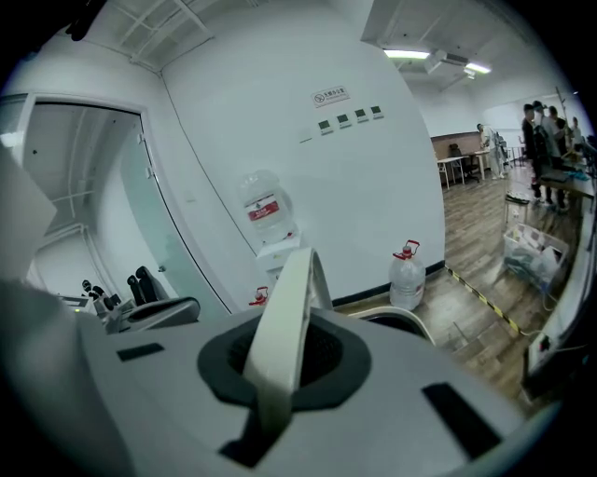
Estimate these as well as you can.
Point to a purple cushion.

not in the image

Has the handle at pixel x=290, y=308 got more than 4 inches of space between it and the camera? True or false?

false

